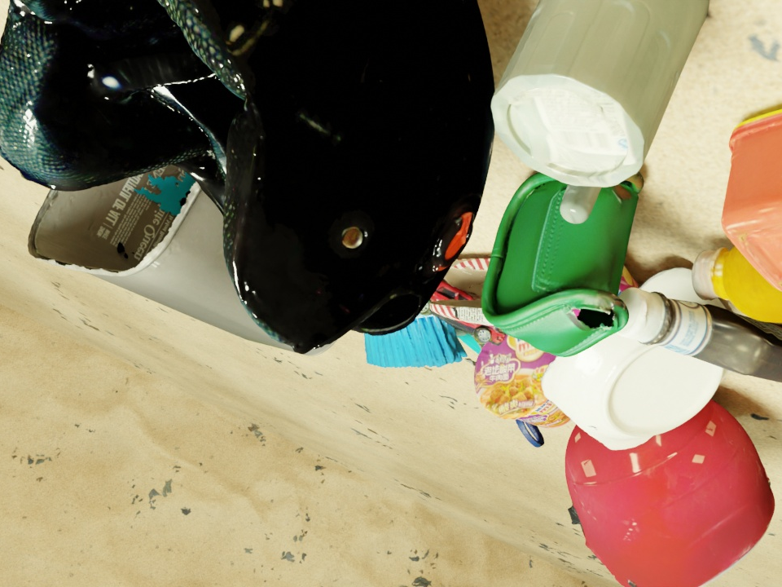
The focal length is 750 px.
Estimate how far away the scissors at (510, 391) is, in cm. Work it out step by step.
Edge pixels: (528, 344), (528, 442)
Actual size parallel to the image plane: about 11.9 cm
Size in pixels = 442 - 344 = 98 px
Depth = focal length * actual size / size in pixels = 750 * 11.9 / 98 = 91.1 cm
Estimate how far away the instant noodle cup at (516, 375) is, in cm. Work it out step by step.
Edge pixels: (481, 346), (568, 421)
Actual size parallel to the image plane: about 12.9 cm
Size in pixels = sqrt((568 - 481)^2 + (421 - 346)^2) = 115 px
Depth = focal length * actual size / size in pixels = 750 * 12.9 / 115 = 84.1 cm
